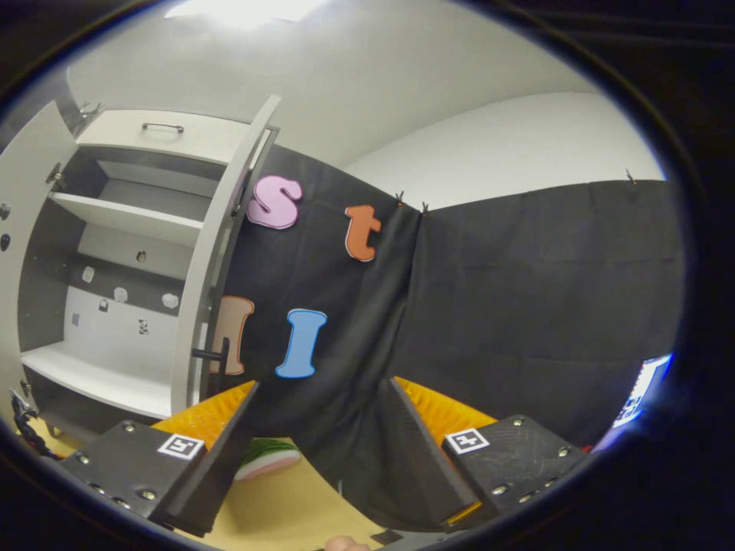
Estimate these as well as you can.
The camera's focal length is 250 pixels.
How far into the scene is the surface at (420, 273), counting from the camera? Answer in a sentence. Relative to the camera, the surface at (420, 273) sits at a depth of 96.1 cm.
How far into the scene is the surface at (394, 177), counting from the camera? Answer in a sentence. Relative to the camera, the surface at (394, 177) sits at a depth of 149.8 cm.
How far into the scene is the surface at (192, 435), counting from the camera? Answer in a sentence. Relative to the camera, the surface at (192, 435) sits at a depth of 6.2 cm.
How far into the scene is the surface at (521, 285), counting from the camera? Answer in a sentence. Relative to the camera, the surface at (521, 285) sits at a depth of 66.7 cm.
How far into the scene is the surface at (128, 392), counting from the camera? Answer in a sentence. Relative to the camera, the surface at (128, 392) sits at a depth of 27.4 cm.
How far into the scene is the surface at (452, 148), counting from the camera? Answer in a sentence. Relative to the camera, the surface at (452, 148) sits at a depth of 124.8 cm.
